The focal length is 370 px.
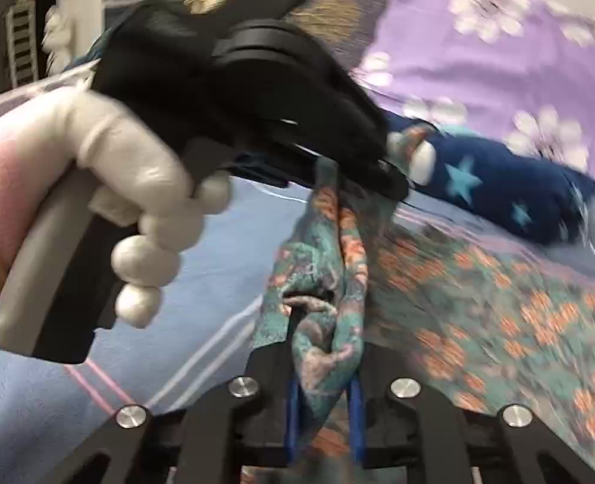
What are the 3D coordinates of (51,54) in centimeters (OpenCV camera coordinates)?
(-212.3, -153.7, 226.9)

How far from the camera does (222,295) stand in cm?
28.0

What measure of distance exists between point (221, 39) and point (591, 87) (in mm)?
1059

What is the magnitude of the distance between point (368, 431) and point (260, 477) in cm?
13.3

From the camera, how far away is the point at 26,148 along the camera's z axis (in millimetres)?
94

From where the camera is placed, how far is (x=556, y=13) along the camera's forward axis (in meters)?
0.703

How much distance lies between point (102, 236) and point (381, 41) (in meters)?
1.091

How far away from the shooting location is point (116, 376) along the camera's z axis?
21.4cm

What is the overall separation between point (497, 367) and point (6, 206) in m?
0.301

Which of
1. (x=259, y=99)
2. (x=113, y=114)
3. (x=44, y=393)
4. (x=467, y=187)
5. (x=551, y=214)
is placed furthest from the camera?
(x=467, y=187)

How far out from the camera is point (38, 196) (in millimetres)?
104

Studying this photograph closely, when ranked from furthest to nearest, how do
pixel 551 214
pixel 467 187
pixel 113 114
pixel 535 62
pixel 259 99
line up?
pixel 535 62
pixel 467 187
pixel 551 214
pixel 259 99
pixel 113 114

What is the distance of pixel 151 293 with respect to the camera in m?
0.129

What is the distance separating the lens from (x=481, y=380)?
0.730 feet

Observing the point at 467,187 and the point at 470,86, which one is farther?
the point at 470,86

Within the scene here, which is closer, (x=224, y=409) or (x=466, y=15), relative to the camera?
(x=224, y=409)

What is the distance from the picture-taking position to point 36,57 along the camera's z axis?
2395mm

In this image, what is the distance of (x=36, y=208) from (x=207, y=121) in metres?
0.073

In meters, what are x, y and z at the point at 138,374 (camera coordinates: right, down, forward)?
(-0.107, 0.089, 0.217)

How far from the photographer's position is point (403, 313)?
27.4 centimetres

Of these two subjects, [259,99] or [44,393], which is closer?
[259,99]

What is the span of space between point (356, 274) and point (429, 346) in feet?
0.505

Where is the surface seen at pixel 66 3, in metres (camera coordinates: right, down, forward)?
(-2.024, -1.985, 2.152)
